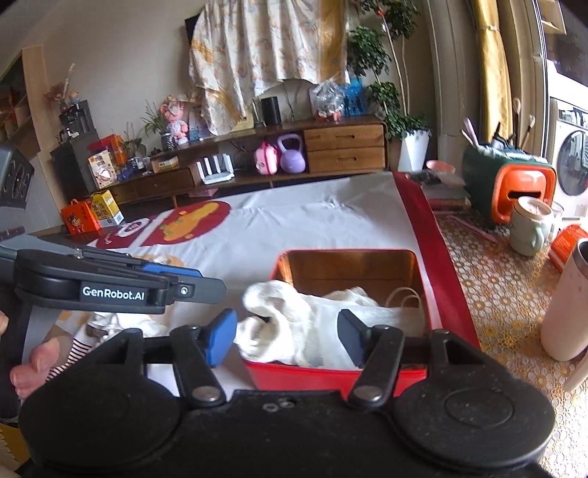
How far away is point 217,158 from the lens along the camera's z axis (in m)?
1.888

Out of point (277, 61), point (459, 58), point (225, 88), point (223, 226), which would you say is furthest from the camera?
point (225, 88)

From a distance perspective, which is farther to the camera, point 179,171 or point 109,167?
point 109,167

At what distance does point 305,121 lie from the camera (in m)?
1.700

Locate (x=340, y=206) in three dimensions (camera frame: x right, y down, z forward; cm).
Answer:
(11.0, -9.3, 57.6)

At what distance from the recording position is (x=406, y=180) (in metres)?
0.494

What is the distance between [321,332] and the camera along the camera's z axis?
24.9 cm

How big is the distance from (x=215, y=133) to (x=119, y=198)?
3.382 ft

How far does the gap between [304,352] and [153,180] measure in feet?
6.728

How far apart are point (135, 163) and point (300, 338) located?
2392mm

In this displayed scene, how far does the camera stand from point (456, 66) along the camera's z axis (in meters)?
1.081

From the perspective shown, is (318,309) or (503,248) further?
(503,248)

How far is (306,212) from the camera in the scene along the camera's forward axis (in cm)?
57.9

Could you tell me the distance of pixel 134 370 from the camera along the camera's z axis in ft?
0.210

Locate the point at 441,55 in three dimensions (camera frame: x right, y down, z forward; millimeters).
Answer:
(904, -1147, 1116)

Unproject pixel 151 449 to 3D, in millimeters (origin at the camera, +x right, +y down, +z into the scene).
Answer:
(-27, 39, 38)

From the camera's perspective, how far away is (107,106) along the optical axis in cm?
183.1

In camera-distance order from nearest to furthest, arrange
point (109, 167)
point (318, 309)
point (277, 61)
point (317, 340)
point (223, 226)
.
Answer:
point (317, 340), point (318, 309), point (223, 226), point (277, 61), point (109, 167)

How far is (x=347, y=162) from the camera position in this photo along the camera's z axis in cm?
162.4

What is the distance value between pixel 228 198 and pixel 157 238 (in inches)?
8.88

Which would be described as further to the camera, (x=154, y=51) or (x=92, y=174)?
(x=92, y=174)

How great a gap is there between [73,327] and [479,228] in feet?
2.610

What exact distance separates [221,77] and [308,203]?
5.083 feet
